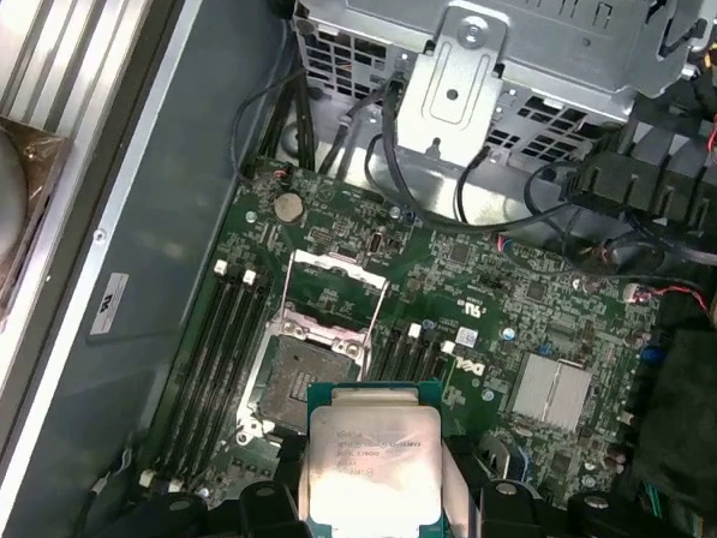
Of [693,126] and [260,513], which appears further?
[693,126]

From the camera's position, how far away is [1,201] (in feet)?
1.07

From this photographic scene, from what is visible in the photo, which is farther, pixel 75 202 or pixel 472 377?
pixel 472 377

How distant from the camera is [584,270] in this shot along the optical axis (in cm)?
32.7

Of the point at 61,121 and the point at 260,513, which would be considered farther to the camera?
the point at 61,121

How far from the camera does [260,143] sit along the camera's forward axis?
35.1 centimetres

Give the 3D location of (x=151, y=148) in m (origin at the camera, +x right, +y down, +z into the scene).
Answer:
(-0.085, -0.050, 0.193)

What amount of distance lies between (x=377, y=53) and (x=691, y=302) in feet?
0.82

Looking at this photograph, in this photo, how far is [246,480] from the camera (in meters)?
0.31

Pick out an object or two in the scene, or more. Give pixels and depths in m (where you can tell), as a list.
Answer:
- thin silvery-grey metal cpu cover (315, 261)
- green motherboard (533, 303): 0.330 m
- small flat square cpu (371, 460): 0.151 m

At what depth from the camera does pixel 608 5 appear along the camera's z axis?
0.26 m

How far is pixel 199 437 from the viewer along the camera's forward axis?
32.0cm

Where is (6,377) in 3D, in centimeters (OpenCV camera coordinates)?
(-13.5, 4.2, 17.8)

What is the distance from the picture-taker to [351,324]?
1.077 ft

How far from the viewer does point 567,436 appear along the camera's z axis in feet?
1.06

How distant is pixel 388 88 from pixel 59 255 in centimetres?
19.3

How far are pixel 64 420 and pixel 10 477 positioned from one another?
0.132 feet

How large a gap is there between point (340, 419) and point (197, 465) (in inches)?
8.24
